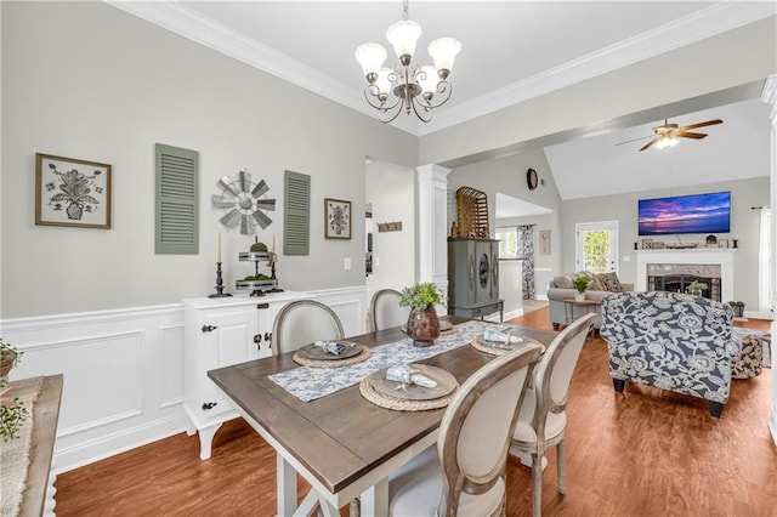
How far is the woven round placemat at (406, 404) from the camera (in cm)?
116.7
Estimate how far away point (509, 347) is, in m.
1.779
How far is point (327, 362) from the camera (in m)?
1.591
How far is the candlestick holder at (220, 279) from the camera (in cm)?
241.0
